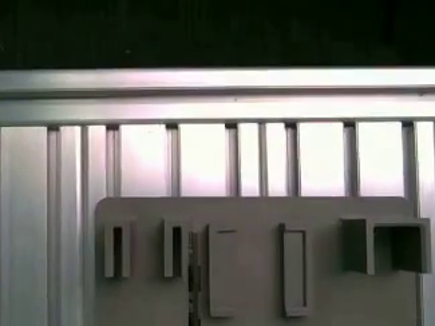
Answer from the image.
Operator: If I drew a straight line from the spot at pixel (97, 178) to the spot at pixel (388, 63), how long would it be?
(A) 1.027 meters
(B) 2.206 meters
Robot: A
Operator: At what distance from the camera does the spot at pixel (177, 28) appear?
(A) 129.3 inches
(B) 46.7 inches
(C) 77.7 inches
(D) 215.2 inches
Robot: B
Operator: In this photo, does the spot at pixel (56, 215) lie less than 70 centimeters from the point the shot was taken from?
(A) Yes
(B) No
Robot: A
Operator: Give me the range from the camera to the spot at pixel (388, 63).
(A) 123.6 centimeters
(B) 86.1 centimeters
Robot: A
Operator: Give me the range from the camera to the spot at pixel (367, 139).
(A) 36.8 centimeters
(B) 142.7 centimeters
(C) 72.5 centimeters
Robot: A
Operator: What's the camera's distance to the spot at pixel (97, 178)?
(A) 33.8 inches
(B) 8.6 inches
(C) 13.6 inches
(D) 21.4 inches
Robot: C
